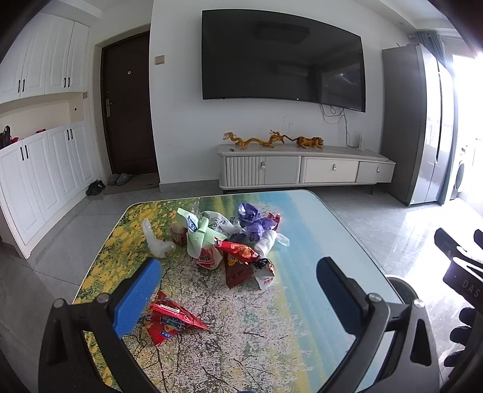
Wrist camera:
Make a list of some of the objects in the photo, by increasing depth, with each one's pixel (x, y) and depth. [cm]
- red snack wrapper: [167, 318], 19.5 cm
- red snack wrapper: [244, 253], 27.8 cm
- white plastic bag: [158, 248], 31.8 cm
- white plastic bag: [267, 240], 33.5 cm
- purple plastic wrapper: [250, 219], 39.0 cm
- white TV stand: [286, 165], 139.0 cm
- golden dragon figurine: [243, 144], 140.6 cm
- white cabinet: [313, 170], 143.0 cm
- white cabinet: [368, 172], 146.9 cm
- dark brown door: [125, 96], 173.4 cm

